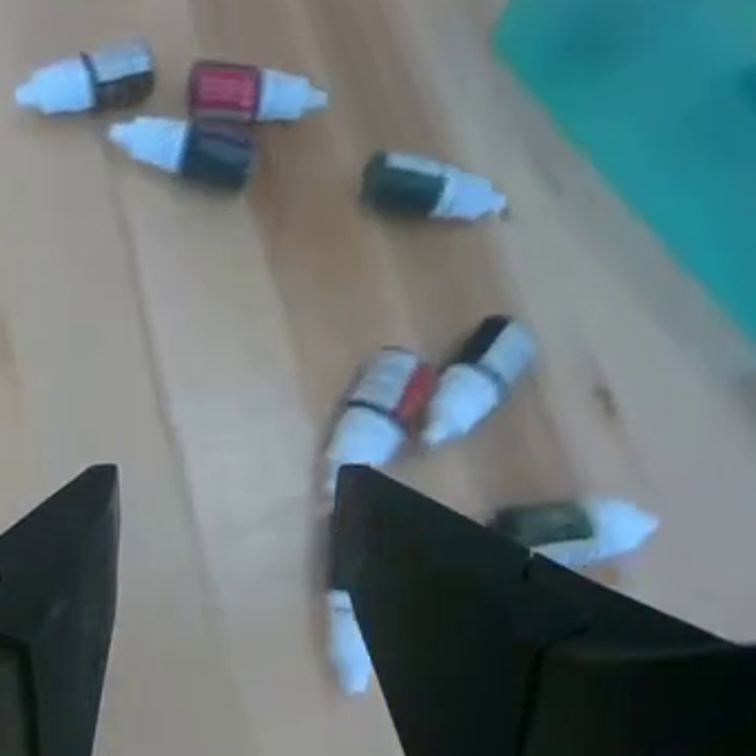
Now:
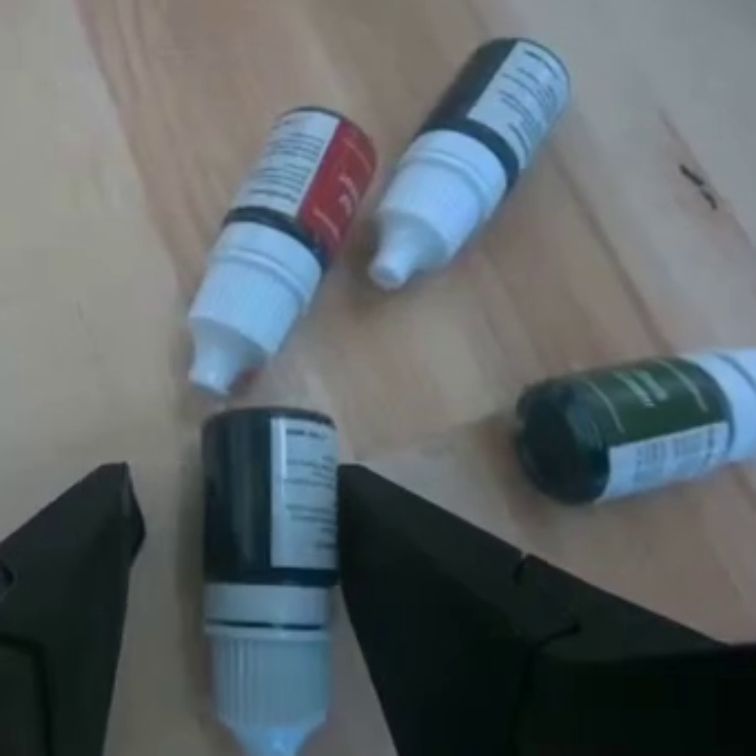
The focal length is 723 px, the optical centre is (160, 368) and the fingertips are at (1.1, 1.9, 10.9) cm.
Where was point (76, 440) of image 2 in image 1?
[259, 516]
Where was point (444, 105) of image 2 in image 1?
[467, 348]
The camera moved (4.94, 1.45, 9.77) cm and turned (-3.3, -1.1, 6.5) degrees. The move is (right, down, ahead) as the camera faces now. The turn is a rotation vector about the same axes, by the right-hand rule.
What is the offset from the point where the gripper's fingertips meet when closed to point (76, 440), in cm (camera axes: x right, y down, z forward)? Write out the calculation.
Same point in image 1: (259, 516)
Lens distortion: small
Without the rotation = (259, 516) rotated by (3.3, 1.1, -6.5) degrees = (286, 461)
Parallax in x = 286 − 76 = 210 px
Pixels from centre = 286 − 160 = 126 px
Depth = (focal length × move right − pixels from centre × move ahead) / parallax = (723 × 4.94 − 126 × 9.77) / 210 = (3571.62 − 1231.02) / 210 = 2340.6 / 210 = 11.1 cm
Right of the camera = (x − centre x) × depth / focal length = (76 − 160) × 11.1 / 723 = -1.3 cm
Down from the camera = (y − centre y) × depth / focal length = (440 − 368) × 11.1 / 723 = 1.1 cm
Offset = (right, down, depth) − fingertips = (-1.3, 1.1, 11.1) − (1.1, 1.9, 10.9) = (-2.4, -0.8, 0.2) cm
Between the fingers? maybe
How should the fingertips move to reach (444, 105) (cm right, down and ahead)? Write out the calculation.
Same point in image 1: (467, 348)
Lens distortion: small
Without the rotation = (467, 348) rotated by (3.3, 1.1, -6.5) degrees = (478, 270)
Parallax in y = 270 − 105 = 165 px
Pixels from centre = 270 − 368 = -98 px
Depth = (focal length × move down − pixels from centre × move ahead) / parallax = (723 × 1.45 − (-98) × 9.77) / 165 = (1048.35 − (-957.46)) / 165 = 2005.81 / 165 = 12.2 cm
Right of the camera = (x − centre x) × depth / focal length = (444 − 160) × 12.2 / 723 = 4.8 cm
Down from the camera = (y − centre y) × depth / focal length = (105 − 368) × 12.2 / 723 = -4.4 cm
Offset = (right, down, depth) − fingertips = (4.8, -4.4, 12.2) − (1.1, 1.9, 10.9) = (3.7, -6.3, 1.3) cm
Between the fingers? no
